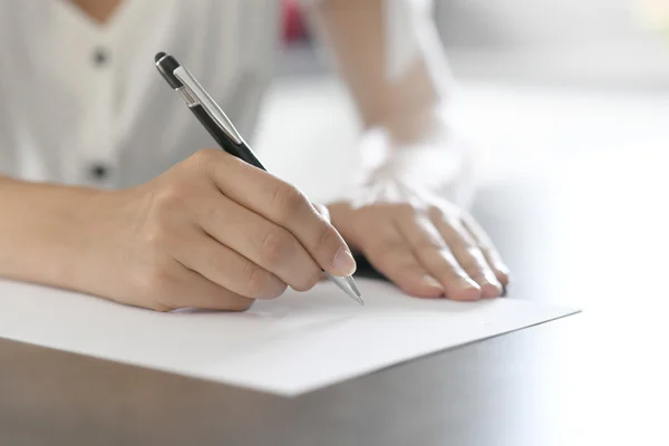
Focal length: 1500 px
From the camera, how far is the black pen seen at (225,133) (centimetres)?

Around 63 cm.

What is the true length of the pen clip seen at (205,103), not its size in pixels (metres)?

Best guess, 0.04 m.

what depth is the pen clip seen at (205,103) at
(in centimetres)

I'd say 62 cm.

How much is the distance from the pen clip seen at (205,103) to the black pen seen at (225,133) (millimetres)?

Estimated: 16 mm.

